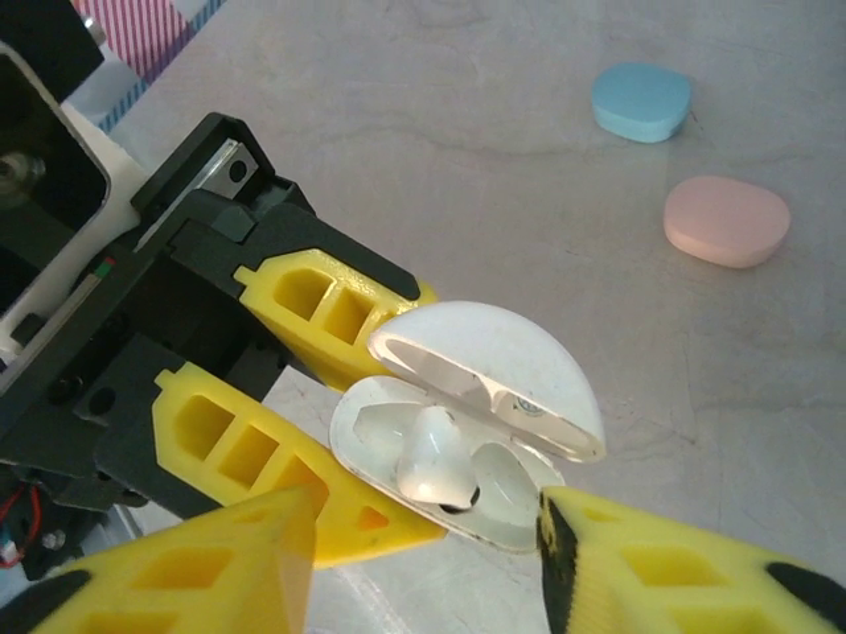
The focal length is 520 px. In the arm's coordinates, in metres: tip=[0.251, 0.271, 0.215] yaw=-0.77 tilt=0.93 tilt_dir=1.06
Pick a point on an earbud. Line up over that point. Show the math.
Earbud: pixel (430, 462)
Going straight down, the gripper lands at: (425, 514)
Offset right in the image ≈ 0.002 m
Offset up in the image ≈ 0.008 m
Image right, in the arm's axes = (cos(yaw), sin(yaw)) = (cos(-0.77), sin(-0.77)) = (0.718, -0.696)
Image up, in the arm's axes = (-sin(yaw), cos(yaw)) = (0.696, 0.718)
Move = offset right · image right + offset up · image up = 0.002 · (0.718, -0.696) + 0.008 · (0.696, 0.718) = (0.007, 0.004) m
New position = tip + move = (0.251, 0.271) + (0.007, 0.004) = (0.258, 0.275) m
Length of the move = √(0.007² + 0.004²) = 0.008 m
Lined up to begin with (within 0.02 m)? 0.008 < 0.02, so yes
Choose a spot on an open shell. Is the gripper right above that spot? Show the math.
Open shell: pixel (397, 436)
Going straight down, the gripper lands at: (425, 514)
Offset right in the image ≈ -0.005 m
Offset up in the image ≈ 0.014 m
Image right, in the arm's axes = (cos(yaw), sin(yaw)) = (cos(-0.77), sin(-0.77)) = (0.718, -0.696)
Image up, in the arm's axes = (-sin(yaw), cos(yaw)) = (0.696, 0.718)
Move = offset right · image right + offset up · image up = -0.005 · (0.718, -0.696) + 0.014 · (0.696, 0.718) = (0.006, 0.014) m
New position = tip + move = (0.251, 0.271) + (0.006, 0.014) = (0.257, 0.285) m
Length of the move = √(0.006² + 0.014²) = 0.015 m
Lined up (within 0.02 m)? 0.015 < 0.02, so yes
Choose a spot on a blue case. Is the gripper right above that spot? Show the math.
Blue case: pixel (641, 102)
Going straight down, the gripper lands at: (425, 514)
Offset right in the image ≈ 0.085 m
Offset up in the image ≈ 0.240 m
Image right, in the arm's axes = (cos(yaw), sin(yaw)) = (cos(-0.77), sin(-0.77)) = (0.718, -0.696)
Image up, in the arm's axes = (-sin(yaw), cos(yaw)) = (0.696, 0.718)
Move = offset right · image right + offset up · image up = 0.085 · (0.718, -0.696) + 0.240 · (0.696, 0.718) = (0.228, 0.113) m
New position = tip + move = (0.251, 0.271) + (0.228, 0.113) = (0.479, 0.384) m
Length of the move = √(0.228² + 0.113²) = 0.254 m
Lined up (within 0.02 m)? 0.254 ≥ 0.02, so no
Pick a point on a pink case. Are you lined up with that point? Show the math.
Pink case: pixel (727, 221)
Going straight down, the gripper lands at: (425, 514)
Offset right in the image ≈ 0.110 m
Offset up in the image ≈ 0.149 m
Image right, in the arm's axes = (cos(yaw), sin(yaw)) = (cos(-0.77), sin(-0.77)) = (0.718, -0.696)
Image up, in the arm's axes = (-sin(yaw), cos(yaw)) = (0.696, 0.718)
Move = offset right · image right + offset up · image up = 0.110 · (0.718, -0.696) + 0.149 · (0.696, 0.718) = (0.183, 0.030) m
New position = tip + move = (0.251, 0.271) + (0.183, 0.030) = (0.434, 0.301) m
Length of the move = √(0.183² + 0.030²) = 0.185 m
Lined up (within 0.02 m)? 0.185 ≥ 0.02, so no
